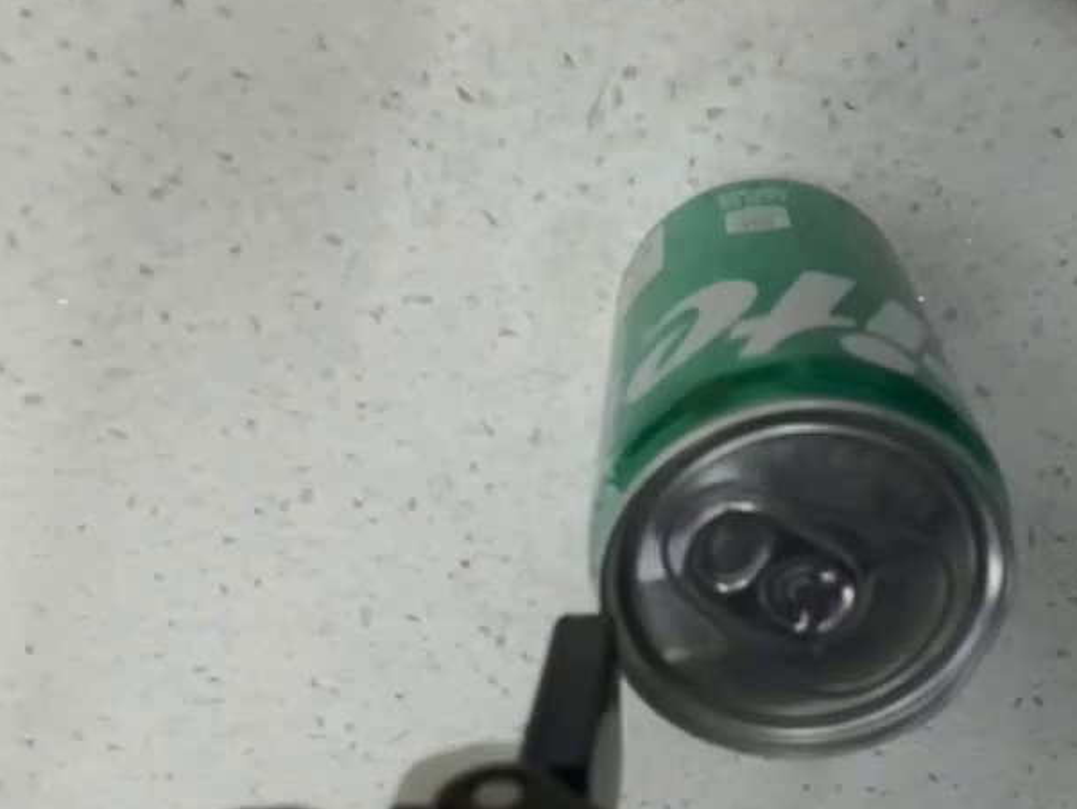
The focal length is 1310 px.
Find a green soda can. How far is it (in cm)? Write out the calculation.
Position in the image: (805, 456)
Edges: (590, 541), (963, 403)
Apparent size = sqrt((963 - 590)**2 + (541 - 403)**2) = 398 px
True size ~ 5.0 cm
Depth = focal length * true size / apparent size = 1310 * 5.0 / 398 = 16.5 cm
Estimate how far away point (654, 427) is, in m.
0.163
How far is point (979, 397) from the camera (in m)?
0.271
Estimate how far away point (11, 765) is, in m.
0.300
